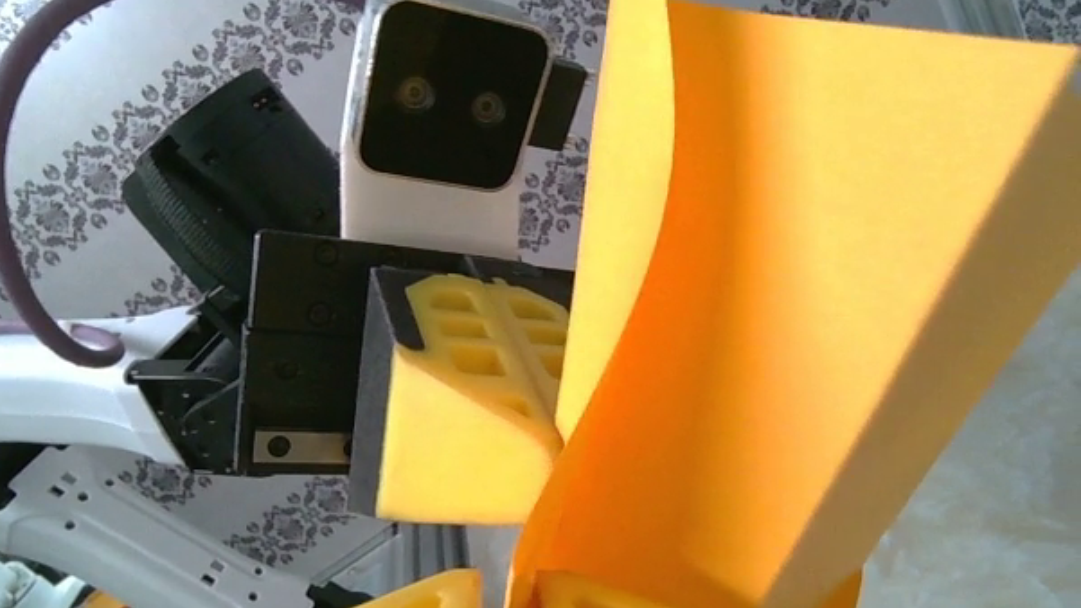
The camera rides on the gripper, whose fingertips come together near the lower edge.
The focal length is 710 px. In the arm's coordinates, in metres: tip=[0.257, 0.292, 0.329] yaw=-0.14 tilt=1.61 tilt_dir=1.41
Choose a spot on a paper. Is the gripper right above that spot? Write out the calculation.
Paper: pixel (776, 258)
Spot straight below the gripper: below the image
Error right in the image ≈ 0.052 m
Error up in the image ≈ 0.013 m
Image right, in the arm's axes = (cos(yaw), sin(yaw)) = (cos(-0.14), sin(-0.14)) = (0.990, -0.140)
Image up, in the arm's axes = (-sin(yaw), cos(yaw)) = (0.140, 0.990)
Move = error right × image right + error up × image up = 0.052 × (0.990, -0.140) + 0.013 × (0.140, 0.990) = (0.053, 0.006) m
New position = tip + move = (0.257, 0.292) + (0.053, 0.006) = (0.310, 0.298) m
Length of the move = √(0.053² + 0.006²) = 0.053 m
Lined up (within 0.02 m)? 0.053 ≥ 0.02, so no
